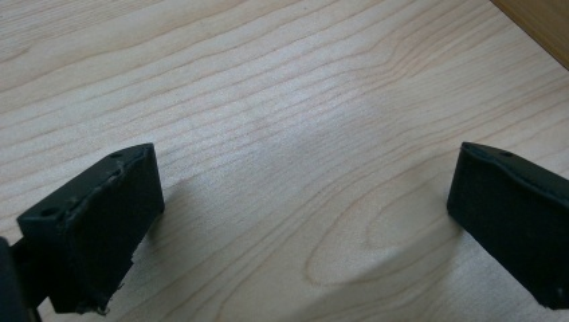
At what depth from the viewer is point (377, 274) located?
8.8 cm

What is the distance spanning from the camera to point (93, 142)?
0.102 meters

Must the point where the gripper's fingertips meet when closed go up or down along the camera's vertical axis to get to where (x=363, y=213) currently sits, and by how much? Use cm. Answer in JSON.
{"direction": "down", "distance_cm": 2.2}

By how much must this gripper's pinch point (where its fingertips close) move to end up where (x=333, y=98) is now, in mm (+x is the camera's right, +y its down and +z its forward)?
(14, -19, 2)

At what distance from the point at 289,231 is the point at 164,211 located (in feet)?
0.133

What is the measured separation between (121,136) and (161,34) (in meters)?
0.048

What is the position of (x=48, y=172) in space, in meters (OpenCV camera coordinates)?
(-0.080, 0.004, 0.098)

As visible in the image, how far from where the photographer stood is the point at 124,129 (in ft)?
0.343

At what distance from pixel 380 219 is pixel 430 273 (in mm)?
21

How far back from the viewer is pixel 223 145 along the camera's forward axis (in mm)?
103

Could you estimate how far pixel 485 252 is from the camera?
9.0 centimetres

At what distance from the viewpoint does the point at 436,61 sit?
11.7cm

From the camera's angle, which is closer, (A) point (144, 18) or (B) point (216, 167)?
(B) point (216, 167)

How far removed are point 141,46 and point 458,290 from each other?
144 mm

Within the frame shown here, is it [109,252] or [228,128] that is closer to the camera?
[109,252]

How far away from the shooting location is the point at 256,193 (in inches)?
3.80

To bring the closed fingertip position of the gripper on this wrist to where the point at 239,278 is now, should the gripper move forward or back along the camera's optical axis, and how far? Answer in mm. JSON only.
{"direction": "back", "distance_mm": 21}

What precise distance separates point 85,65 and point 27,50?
26 millimetres

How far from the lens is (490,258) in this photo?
9.0 cm

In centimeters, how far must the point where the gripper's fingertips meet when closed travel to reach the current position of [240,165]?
2.2

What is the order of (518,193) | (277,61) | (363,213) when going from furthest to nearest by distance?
(277,61) → (363,213) → (518,193)

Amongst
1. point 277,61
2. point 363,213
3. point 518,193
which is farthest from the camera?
point 277,61

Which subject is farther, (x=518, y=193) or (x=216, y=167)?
(x=216, y=167)

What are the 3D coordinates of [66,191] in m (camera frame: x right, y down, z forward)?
(-0.046, 0.006, 0.060)

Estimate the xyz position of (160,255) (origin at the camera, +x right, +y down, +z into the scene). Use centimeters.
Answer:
(-3.8, 2.9, 8.9)

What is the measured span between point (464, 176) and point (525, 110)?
5.8 cm

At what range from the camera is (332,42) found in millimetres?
120
